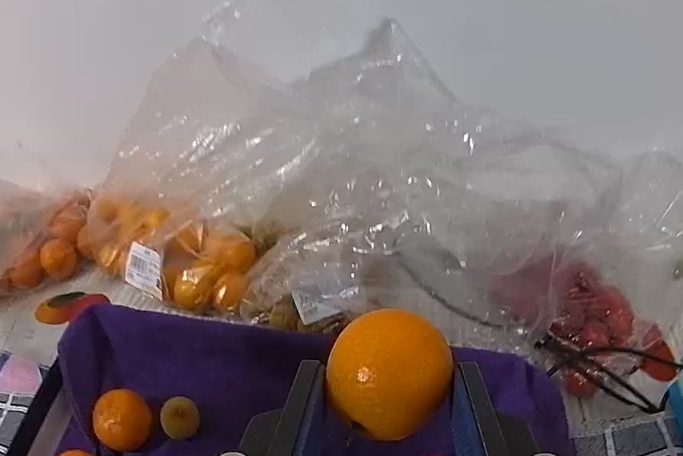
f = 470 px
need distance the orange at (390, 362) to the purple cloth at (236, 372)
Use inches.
9.2
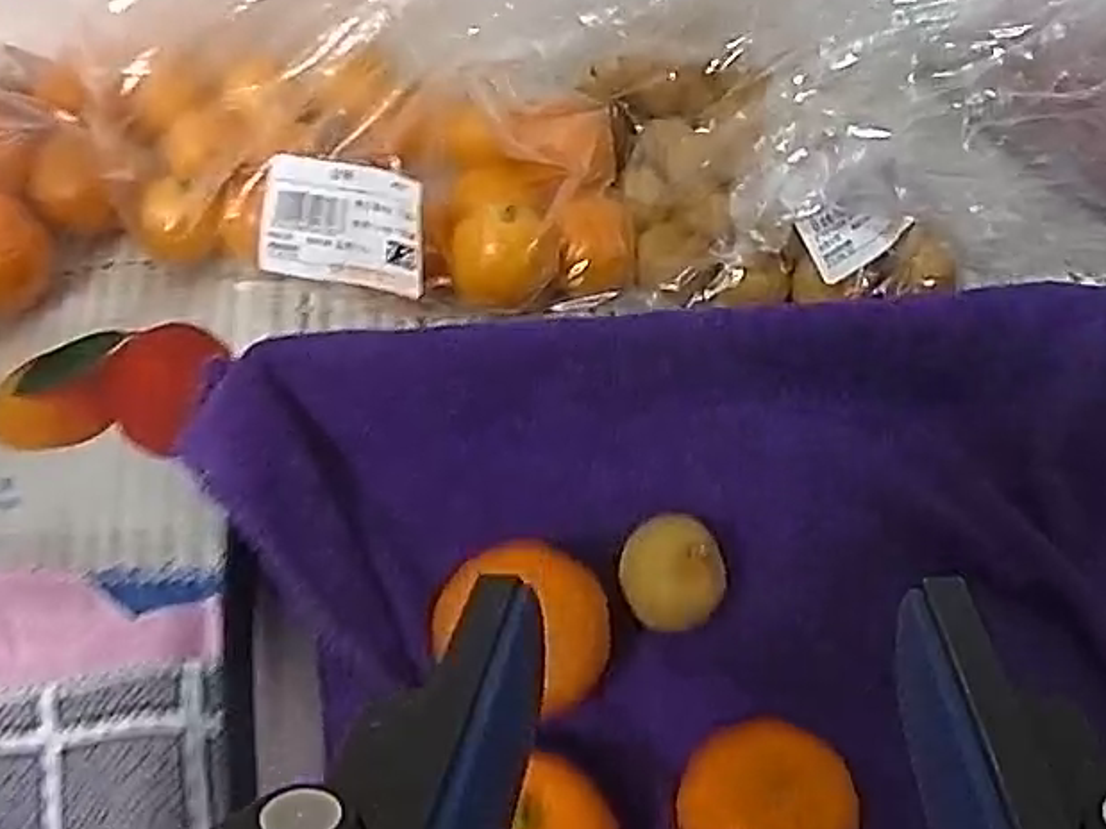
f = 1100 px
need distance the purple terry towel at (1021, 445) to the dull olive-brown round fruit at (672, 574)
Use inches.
4.7
